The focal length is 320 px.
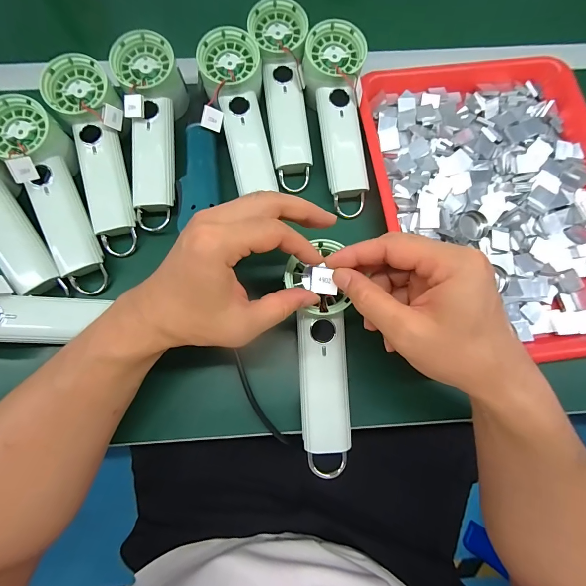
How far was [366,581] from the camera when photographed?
31.0cm

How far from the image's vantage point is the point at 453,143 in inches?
13.75

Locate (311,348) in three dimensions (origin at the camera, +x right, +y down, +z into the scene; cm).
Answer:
(1.5, 4.7, 27.4)

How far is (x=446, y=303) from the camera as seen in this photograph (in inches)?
7.47

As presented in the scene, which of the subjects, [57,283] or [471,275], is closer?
[471,275]

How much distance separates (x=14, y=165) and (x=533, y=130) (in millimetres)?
526

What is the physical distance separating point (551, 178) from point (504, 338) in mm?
250

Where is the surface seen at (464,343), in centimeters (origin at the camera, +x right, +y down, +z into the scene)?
(9.9, 2.9, 18.9)

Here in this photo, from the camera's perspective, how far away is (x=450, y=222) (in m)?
0.323

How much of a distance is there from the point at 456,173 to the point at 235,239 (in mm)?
268

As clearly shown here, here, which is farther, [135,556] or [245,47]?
[135,556]

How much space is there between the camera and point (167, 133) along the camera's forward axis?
0.326 m

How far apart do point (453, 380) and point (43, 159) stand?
0.397 meters

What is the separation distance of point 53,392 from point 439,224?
35.5 cm

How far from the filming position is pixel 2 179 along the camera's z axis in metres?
0.304

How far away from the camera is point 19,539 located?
220 mm

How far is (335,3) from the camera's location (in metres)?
1.121

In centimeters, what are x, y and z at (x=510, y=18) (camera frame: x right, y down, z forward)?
(87.1, -110.0, 127.1)

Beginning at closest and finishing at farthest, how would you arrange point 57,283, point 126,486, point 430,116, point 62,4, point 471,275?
point 471,275 < point 57,283 < point 430,116 < point 126,486 < point 62,4

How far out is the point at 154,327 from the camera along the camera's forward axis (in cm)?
21.2

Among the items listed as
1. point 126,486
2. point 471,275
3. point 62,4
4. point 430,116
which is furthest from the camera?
point 62,4

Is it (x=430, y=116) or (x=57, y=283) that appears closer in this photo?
(x=57, y=283)

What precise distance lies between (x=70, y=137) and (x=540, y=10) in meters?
1.752
